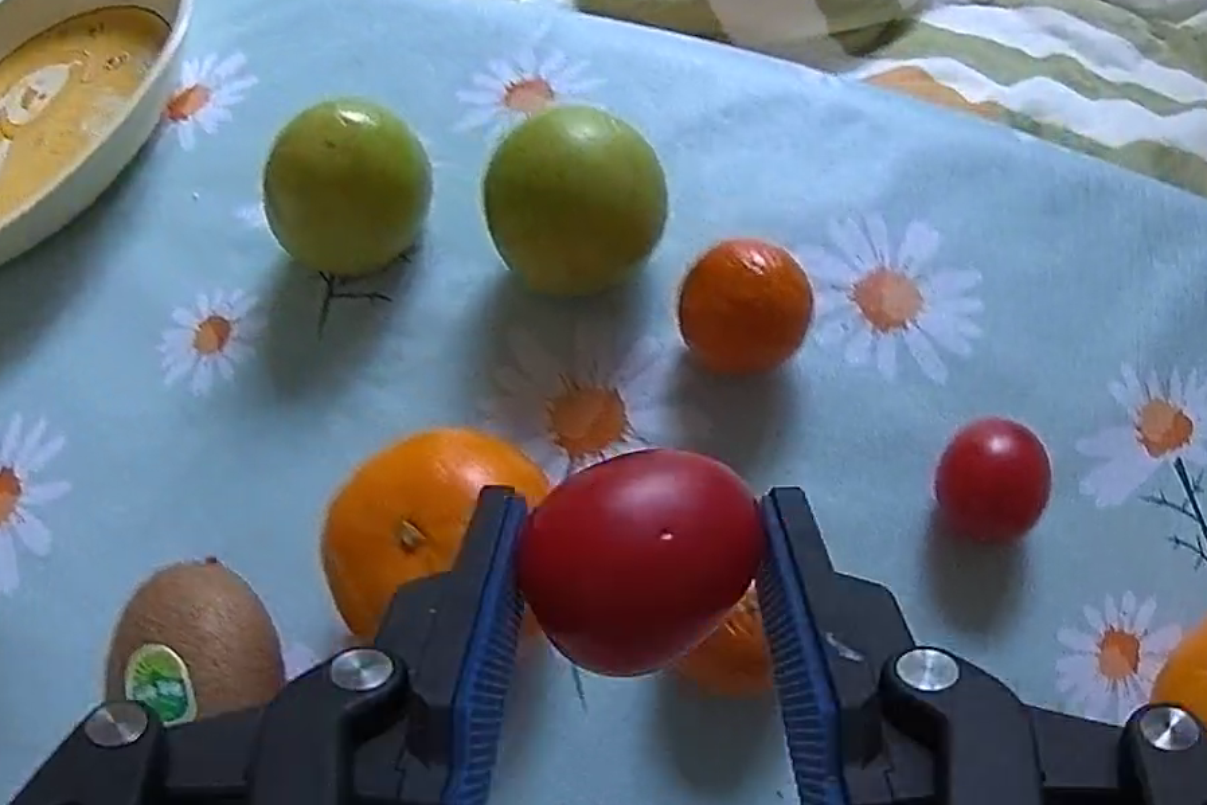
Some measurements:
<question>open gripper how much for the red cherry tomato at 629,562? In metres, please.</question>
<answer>0.034 m</answer>
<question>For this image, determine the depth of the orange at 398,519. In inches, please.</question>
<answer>6.6 in</answer>
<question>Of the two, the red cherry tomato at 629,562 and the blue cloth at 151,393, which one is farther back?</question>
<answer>The blue cloth</answer>
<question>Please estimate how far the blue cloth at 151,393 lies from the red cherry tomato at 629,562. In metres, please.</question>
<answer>0.207 m</answer>
